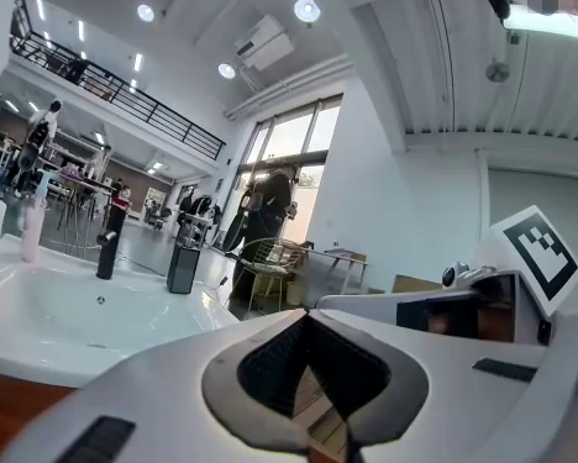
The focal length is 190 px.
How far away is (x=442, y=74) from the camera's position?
108.6 cm

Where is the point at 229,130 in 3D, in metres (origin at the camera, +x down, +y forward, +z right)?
(-3.686, 6.211, -2.259)

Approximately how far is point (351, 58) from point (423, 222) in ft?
6.193

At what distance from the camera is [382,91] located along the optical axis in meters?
1.399

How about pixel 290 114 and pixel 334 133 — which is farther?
pixel 290 114

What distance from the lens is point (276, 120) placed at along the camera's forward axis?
502.4cm

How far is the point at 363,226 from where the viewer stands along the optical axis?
2.360 m

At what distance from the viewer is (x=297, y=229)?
3457 millimetres

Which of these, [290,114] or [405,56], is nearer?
[405,56]

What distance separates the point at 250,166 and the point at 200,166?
6.081 ft

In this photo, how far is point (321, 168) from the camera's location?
3.488 meters

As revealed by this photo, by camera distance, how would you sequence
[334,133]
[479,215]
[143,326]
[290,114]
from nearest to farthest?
[143,326] < [479,215] < [334,133] < [290,114]

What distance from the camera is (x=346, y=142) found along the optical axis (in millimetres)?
2840

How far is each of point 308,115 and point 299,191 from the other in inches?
87.28

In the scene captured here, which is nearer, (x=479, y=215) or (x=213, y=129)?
(x=479, y=215)

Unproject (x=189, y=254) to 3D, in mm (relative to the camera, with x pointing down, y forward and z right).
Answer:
(66, 486, -272)

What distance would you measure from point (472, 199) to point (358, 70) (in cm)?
185.1

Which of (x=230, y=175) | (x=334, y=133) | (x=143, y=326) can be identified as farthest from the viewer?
(x=230, y=175)

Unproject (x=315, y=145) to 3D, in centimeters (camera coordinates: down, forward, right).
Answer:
(-187.4, 376.5, 55.7)

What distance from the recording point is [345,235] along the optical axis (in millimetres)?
2515

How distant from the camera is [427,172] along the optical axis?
1.913 m

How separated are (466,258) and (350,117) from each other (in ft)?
9.439

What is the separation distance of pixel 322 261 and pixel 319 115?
353.4cm
